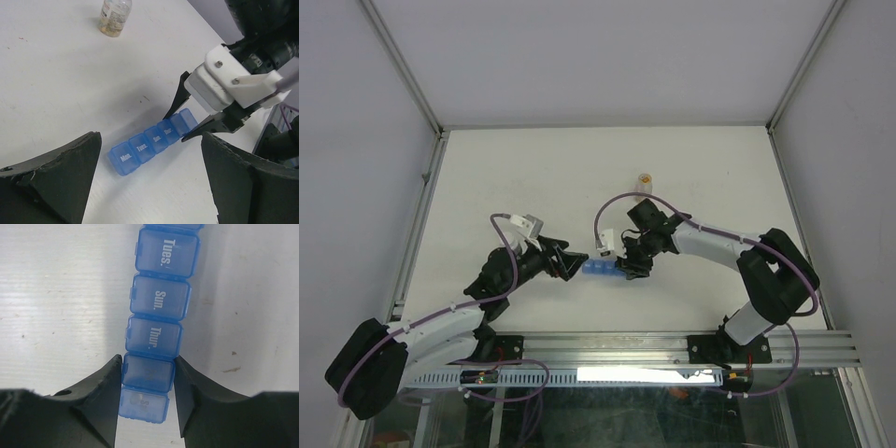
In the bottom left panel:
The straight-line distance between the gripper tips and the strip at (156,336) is 3 centimetres.
